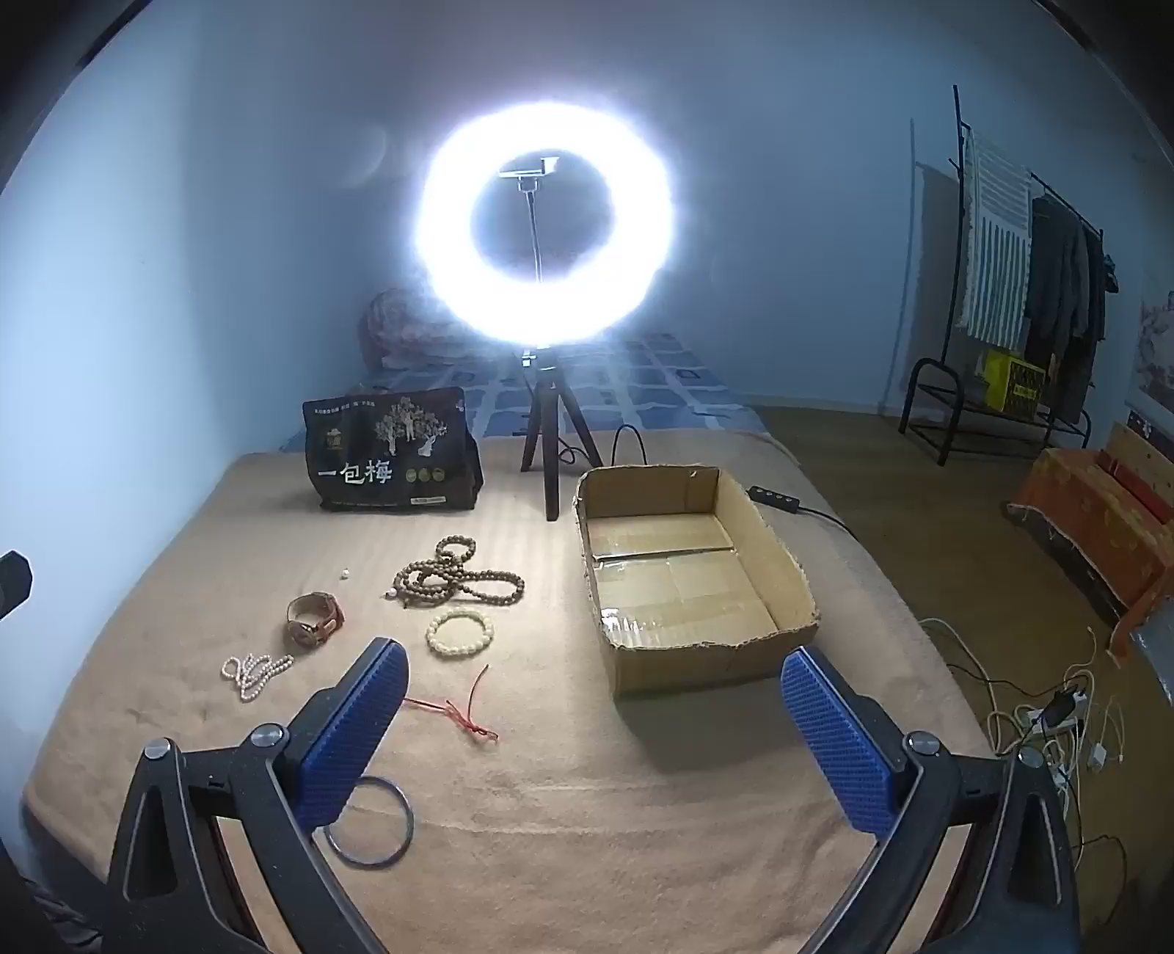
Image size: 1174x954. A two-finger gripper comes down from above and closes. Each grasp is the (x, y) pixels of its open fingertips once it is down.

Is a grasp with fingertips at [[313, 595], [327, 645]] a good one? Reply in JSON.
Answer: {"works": true}

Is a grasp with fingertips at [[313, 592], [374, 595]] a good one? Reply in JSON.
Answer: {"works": false, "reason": "misses"}

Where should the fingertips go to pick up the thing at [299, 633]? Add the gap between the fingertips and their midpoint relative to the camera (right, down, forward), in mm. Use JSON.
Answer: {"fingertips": [[282, 638], [348, 602]], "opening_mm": 80, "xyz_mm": [-268, 107, 371]}

